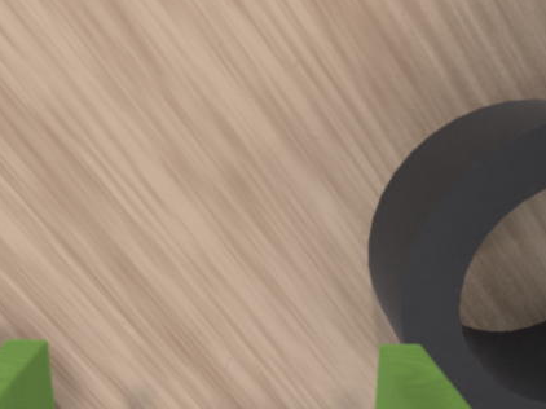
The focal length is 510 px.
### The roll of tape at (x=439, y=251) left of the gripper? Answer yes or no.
No.

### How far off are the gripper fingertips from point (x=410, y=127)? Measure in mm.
126 mm away.

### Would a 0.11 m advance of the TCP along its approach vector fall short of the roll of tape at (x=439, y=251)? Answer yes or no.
No.

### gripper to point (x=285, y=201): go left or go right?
right

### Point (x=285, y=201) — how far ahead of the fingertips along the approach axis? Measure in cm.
9.7 cm in the pointing direction.

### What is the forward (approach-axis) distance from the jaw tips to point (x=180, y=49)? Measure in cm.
9.4 cm from the fingertips.

